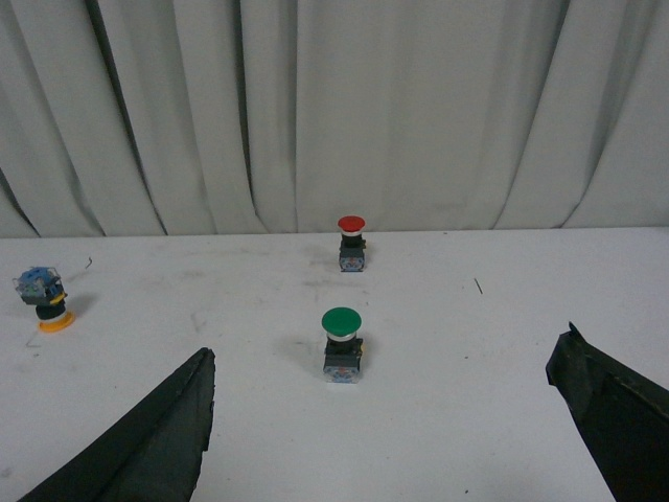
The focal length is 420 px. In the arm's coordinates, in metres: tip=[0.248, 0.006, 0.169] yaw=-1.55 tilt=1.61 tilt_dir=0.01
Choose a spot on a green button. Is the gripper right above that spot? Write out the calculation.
Green button: pixel (342, 321)
Going straight down, the gripper lands: below the image
Gap right in the image: about -0.006 m
Gap up in the image: about 0.257 m
Image right, in the arm's axes = (cos(yaw), sin(yaw)) = (cos(-1.55), sin(-1.55)) = (0.021, -1.000)
Image up, in the arm's axes = (-sin(yaw), cos(yaw)) = (1.000, 0.021)
Move = gap right * image right + gap up * image up = -0.006 * (0.021, -1.000) + 0.257 * (1.000, 0.021) = (0.257, 0.011) m
Goal = tip + move = (0.248, 0.006) + (0.257, 0.011) = (0.505, 0.017) m
Length of the move = sqrt(0.257^2 + 0.011^2) = 0.257 m
Lined up (within 0.02 m)? 0.257 >= 0.02, so no
